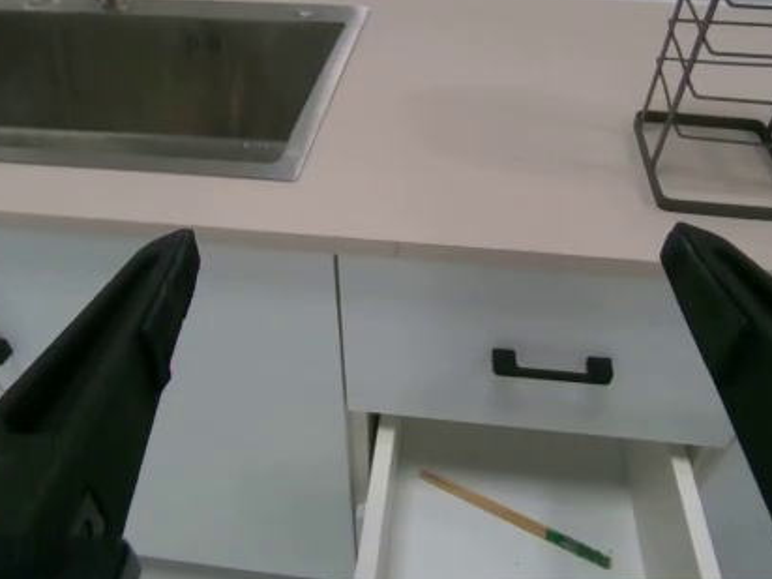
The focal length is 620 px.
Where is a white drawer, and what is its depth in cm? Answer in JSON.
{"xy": [608, 489], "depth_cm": 73.8}
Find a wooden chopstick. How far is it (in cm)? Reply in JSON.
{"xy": [450, 486], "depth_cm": 73.8}
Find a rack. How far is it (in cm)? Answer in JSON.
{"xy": [754, 120], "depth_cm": 56.9}
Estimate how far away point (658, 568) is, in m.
0.641
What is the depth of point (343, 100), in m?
0.620
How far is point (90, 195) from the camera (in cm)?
48.4
